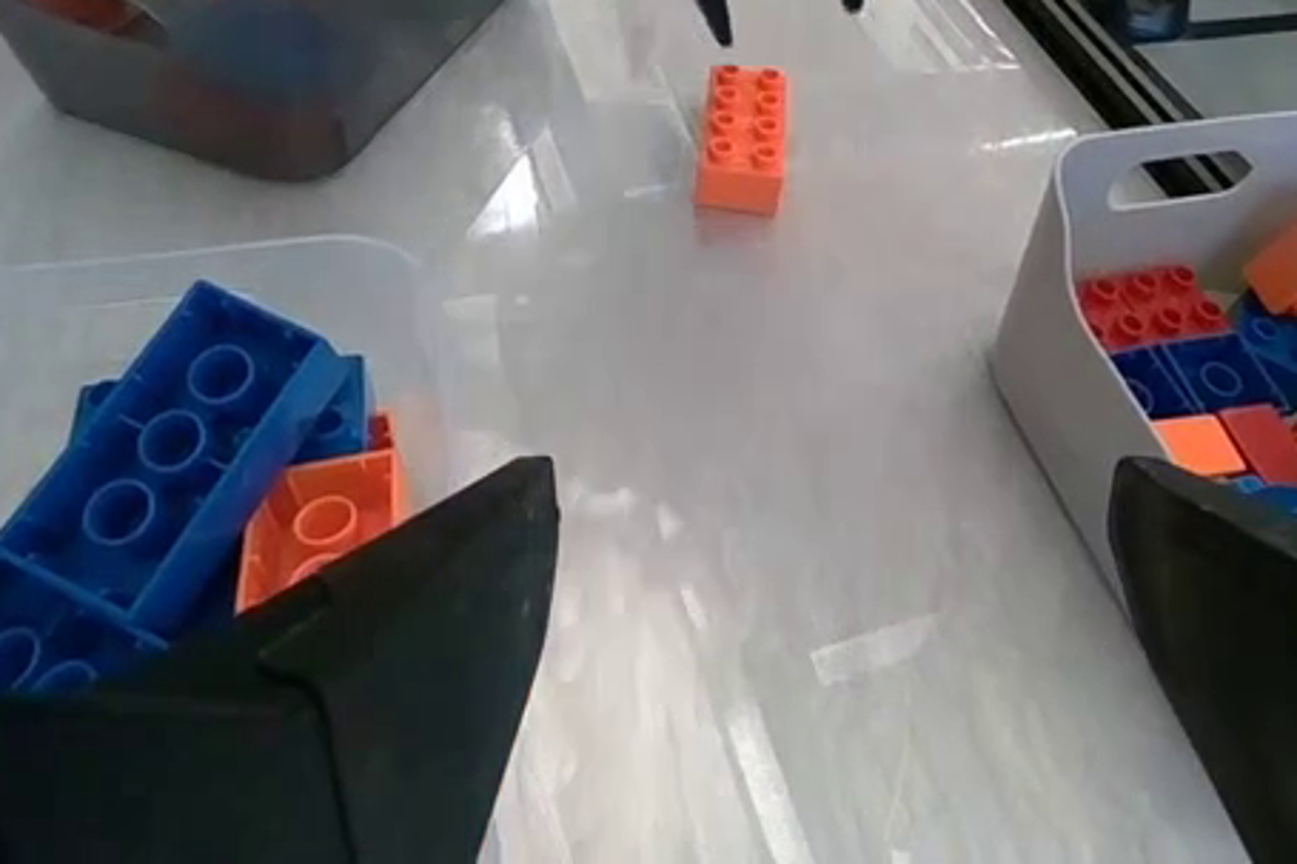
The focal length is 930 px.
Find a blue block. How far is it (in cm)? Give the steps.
Position in the image: (132, 517)
Edges: (81, 589), (278, 320)
Span in pixels = √((278 - 81)² + (589 - 320)²) = 333 px
Actual span ≈ 6.4 cm
Depth = focal length · actual span / span in pixels = 930 · 6.4 / 333 = 17.9 cm
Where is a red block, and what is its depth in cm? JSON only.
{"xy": [1261, 434], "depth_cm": 27.4}
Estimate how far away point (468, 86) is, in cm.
38.8
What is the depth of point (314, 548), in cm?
19.4
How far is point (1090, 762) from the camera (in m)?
0.241
